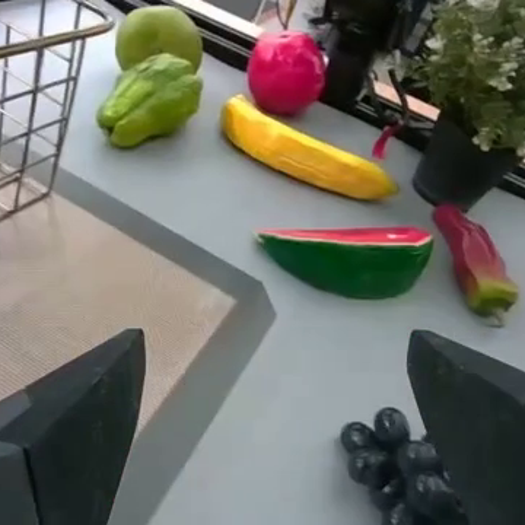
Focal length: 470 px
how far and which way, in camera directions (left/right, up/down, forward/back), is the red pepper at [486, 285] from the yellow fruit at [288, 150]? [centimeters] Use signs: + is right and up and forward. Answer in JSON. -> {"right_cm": 13.6, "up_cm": -11.1, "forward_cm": -6.2}
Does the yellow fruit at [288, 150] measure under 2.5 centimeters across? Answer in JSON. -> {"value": false}
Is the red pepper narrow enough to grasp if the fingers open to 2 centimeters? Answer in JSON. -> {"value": false}
